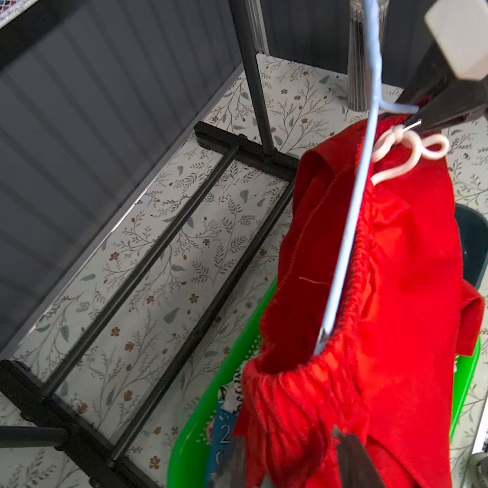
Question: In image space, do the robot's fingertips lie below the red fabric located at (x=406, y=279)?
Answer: yes

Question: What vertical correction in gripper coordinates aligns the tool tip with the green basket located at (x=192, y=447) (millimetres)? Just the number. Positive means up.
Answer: -261

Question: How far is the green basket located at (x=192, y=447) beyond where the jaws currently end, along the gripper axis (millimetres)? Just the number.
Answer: 189

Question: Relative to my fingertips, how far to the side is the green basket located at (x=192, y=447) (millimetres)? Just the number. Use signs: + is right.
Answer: -119

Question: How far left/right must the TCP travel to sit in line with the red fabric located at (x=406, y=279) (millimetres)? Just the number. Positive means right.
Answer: +69

